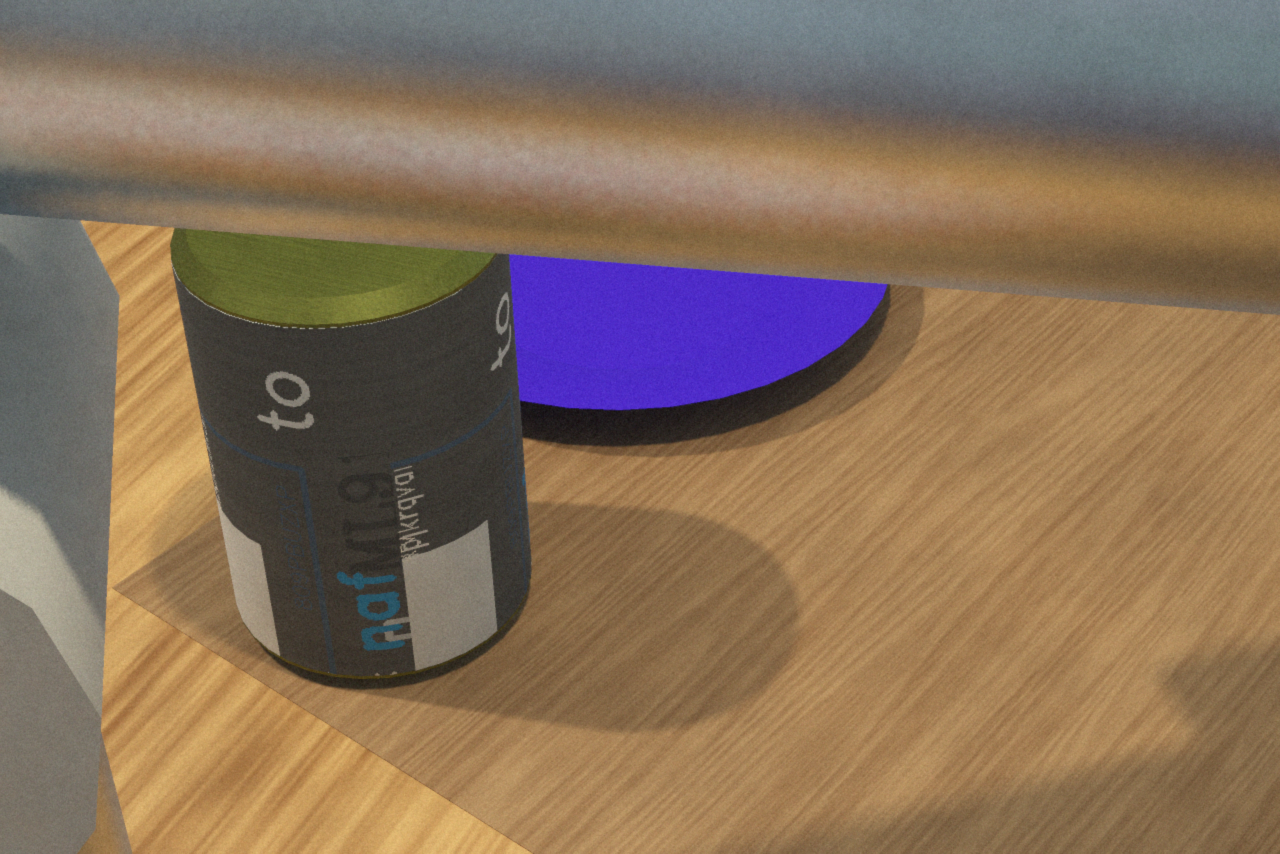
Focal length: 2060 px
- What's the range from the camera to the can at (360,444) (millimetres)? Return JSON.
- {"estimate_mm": 447}
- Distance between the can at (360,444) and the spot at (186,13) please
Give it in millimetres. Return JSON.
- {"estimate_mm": 227}
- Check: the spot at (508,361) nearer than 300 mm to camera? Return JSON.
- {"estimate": false}
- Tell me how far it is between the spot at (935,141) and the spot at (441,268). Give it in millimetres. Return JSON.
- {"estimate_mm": 191}
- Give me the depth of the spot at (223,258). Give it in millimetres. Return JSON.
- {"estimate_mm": 441}
